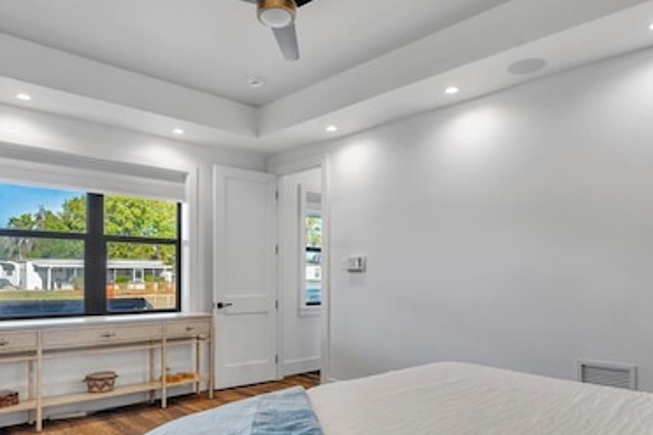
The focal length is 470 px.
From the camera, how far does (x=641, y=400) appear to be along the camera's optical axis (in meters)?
1.76

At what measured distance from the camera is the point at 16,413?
3.42 metres

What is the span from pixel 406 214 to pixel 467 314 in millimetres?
991

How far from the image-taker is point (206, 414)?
154 centimetres

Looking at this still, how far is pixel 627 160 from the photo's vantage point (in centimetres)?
301

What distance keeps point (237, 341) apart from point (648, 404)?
3699 millimetres

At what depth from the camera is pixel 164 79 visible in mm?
4068

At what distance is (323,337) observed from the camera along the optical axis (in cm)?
457

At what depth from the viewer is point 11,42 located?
130 inches

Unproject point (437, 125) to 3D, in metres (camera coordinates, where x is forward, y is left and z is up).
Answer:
(3.99, -0.89, 0.71)

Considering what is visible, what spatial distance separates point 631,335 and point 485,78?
189 cm

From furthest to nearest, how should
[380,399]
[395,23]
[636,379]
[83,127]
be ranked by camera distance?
[83,127] > [395,23] > [636,379] > [380,399]

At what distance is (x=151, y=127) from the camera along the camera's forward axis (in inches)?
169

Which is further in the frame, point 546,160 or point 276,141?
point 276,141

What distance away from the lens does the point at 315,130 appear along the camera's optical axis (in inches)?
179

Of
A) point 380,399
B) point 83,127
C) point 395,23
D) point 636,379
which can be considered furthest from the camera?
point 83,127

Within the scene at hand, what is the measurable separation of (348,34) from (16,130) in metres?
2.65

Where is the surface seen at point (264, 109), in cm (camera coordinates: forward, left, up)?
(472, 61, 100)

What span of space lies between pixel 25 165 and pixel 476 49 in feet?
11.3

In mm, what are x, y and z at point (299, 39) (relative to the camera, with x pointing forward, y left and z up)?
(3452, 198, 1198)

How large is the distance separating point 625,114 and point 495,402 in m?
2.15

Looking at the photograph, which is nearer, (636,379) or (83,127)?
(636,379)

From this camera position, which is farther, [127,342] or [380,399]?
[127,342]
